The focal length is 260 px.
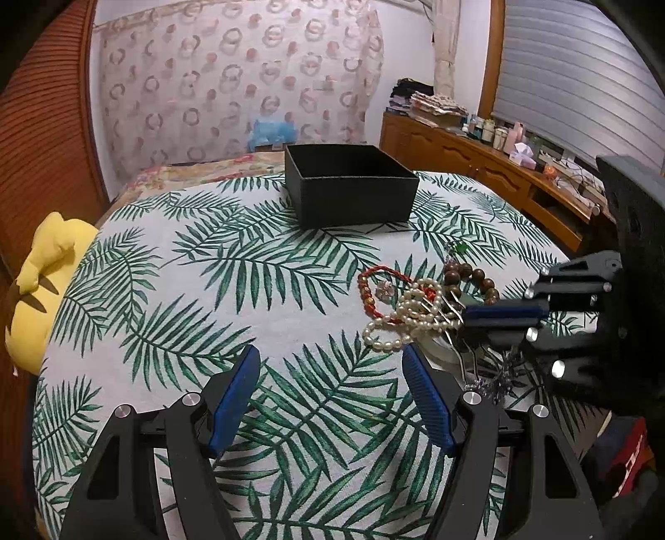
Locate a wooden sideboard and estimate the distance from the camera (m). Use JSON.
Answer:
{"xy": [478, 166], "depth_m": 1.205}

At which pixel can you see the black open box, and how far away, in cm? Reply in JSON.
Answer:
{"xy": [353, 187], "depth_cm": 23.3}

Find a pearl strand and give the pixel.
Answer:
(410, 318)

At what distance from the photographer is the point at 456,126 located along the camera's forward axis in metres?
1.440

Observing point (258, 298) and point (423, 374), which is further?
point (258, 298)

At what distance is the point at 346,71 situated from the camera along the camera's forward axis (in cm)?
153.7

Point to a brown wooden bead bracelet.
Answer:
[470,278]

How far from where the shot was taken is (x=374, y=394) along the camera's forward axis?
14.2 cm

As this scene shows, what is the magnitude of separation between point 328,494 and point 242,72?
86.38 inches

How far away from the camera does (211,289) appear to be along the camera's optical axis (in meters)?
0.190

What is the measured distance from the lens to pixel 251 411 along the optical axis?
5.01 inches

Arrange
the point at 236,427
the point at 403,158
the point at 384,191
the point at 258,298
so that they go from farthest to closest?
the point at 403,158 → the point at 384,191 → the point at 258,298 → the point at 236,427

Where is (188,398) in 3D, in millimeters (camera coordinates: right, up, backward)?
(-49, -40, -71)

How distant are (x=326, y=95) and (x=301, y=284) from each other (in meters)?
2.107

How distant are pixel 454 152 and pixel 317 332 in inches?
65.36

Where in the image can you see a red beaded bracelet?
[370,287]

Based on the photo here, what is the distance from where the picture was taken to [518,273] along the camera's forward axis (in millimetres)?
240

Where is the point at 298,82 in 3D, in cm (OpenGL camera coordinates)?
(-26.5, 157.5, -154.3)

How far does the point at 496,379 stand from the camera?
0.490 feet

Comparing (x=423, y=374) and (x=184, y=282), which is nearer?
(x=423, y=374)

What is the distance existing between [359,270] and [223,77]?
2.043 meters

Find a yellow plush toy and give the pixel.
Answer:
(42, 274)

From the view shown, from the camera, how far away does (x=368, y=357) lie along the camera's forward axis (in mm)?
160
